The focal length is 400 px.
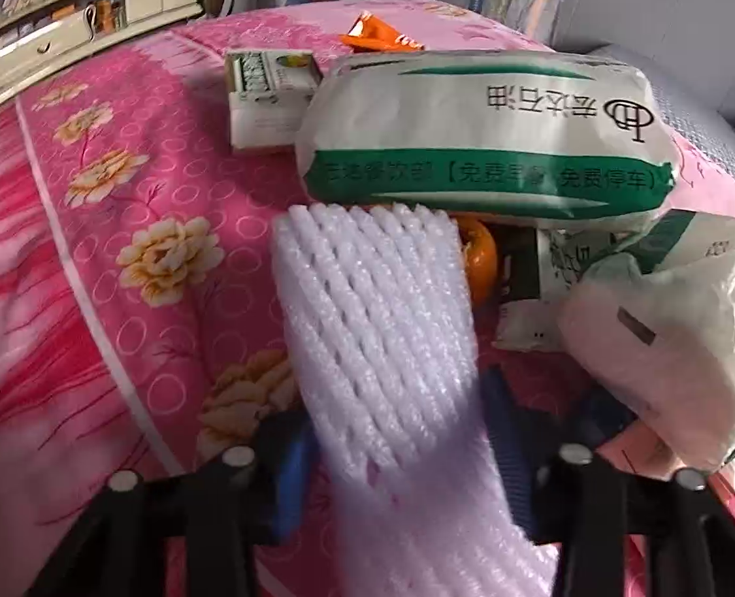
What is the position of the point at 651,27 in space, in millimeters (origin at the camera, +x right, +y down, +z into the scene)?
(1183, -1158, 1089)

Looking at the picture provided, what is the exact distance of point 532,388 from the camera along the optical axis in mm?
144

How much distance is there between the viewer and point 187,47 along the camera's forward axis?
303 millimetres

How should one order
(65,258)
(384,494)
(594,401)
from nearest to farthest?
(384,494)
(594,401)
(65,258)

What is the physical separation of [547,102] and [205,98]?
0.227 meters

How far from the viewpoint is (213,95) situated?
0.808ft

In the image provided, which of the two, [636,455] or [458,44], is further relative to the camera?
[458,44]

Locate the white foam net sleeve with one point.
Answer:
(386,332)

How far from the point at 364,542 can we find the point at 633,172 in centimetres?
15.4

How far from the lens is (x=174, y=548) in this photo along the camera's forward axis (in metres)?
0.094

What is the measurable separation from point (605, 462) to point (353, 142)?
5.30 inches

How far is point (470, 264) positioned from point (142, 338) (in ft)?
0.419

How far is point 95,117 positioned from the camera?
0.218 metres

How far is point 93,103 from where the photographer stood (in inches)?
9.10

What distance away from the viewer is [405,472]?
0.093 metres

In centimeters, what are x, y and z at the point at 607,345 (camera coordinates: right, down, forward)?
(7.8, 1.6, 11.3)

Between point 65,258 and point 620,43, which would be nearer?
point 65,258

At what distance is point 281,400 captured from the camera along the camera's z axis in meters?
0.131
